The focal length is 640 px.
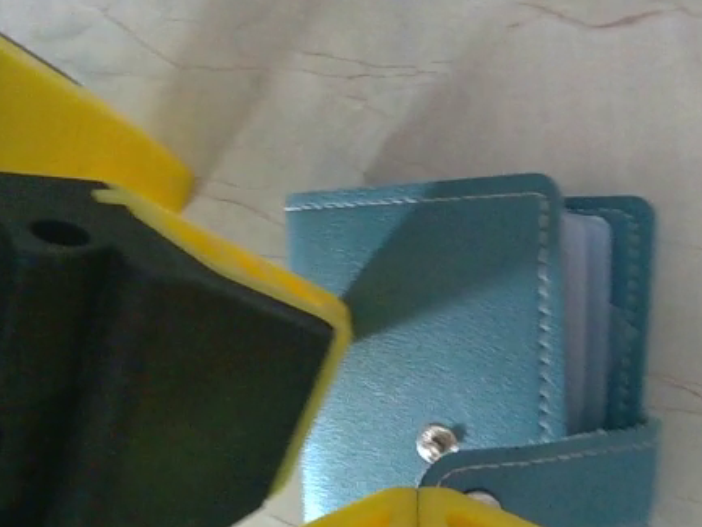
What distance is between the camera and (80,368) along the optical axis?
78 mm

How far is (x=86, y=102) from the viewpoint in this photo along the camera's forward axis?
15.2 cm

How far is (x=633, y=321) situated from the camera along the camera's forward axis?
0.413 feet

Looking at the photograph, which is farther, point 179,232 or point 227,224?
point 227,224

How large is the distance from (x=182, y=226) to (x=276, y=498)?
0.106 metres

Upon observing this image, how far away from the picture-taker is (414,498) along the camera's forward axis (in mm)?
84

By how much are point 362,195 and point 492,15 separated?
5.2 cm

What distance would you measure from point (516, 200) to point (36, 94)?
0.105m

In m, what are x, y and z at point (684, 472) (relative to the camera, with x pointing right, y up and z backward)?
(0.073, -0.046, -0.132)

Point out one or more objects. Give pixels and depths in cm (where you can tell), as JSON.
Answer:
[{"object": "card holder", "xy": [432, 305], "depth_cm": 12.6}, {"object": "small metal stud", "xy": [430, 445]}]

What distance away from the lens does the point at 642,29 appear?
0.129 m

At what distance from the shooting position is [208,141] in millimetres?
174

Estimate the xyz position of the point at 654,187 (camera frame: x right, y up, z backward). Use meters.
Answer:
(0.064, 0.016, -0.130)

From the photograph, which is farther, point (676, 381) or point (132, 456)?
point (676, 381)

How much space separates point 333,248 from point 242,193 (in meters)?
0.046

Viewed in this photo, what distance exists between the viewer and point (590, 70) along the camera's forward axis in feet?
0.438

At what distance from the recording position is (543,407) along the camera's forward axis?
0.117 metres

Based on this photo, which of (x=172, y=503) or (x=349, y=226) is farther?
(x=349, y=226)
